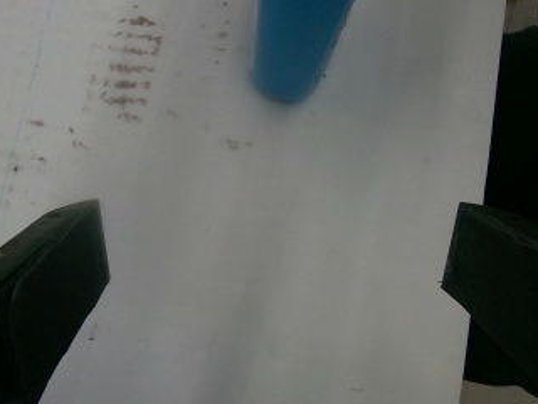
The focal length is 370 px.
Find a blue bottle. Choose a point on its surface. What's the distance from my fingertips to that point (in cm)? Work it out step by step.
Where the fingertips would meet: at (270, 226), depth ≈ 11.4 cm
Blue bottle: at (300, 24), depth ≈ 16.2 cm
Ahead = object depth - fingertip depth = 16.2 - 11.4 = 4.8 cm
Right of the fingertips ≈ 1.8 cm
Down from the fingertips ≈ -8.7 cm
Total distance = √(ahead² + right² + down²) = √(4.8² + 1.8² + (-8.7)²) = 10.1 cm
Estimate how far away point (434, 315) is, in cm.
22.0
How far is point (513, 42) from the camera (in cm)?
38.0
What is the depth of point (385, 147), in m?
0.23
